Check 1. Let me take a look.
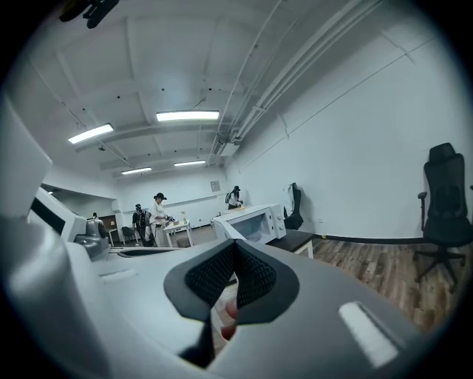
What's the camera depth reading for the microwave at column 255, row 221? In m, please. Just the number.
0.91

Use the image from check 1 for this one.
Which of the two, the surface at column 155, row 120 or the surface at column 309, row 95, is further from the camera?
surface at column 155, row 120

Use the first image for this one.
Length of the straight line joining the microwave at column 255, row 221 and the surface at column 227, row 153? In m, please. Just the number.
3.90

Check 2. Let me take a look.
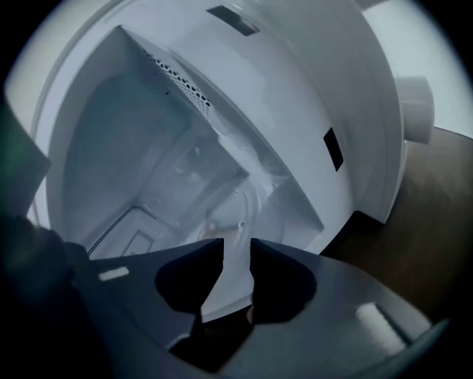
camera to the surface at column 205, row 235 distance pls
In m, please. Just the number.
0.22

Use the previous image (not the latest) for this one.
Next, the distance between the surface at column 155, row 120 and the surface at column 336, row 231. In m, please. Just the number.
5.01

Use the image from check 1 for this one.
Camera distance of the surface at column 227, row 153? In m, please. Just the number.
4.43

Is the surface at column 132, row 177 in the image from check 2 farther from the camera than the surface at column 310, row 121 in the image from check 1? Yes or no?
no

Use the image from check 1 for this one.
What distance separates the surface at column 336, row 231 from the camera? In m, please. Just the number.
1.49

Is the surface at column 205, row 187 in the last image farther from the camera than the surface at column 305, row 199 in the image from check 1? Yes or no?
no

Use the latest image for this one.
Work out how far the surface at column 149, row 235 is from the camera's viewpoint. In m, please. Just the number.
0.26

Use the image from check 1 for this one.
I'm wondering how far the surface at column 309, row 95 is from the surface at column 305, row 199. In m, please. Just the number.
2.04

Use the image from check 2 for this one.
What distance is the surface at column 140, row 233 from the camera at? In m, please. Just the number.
0.24

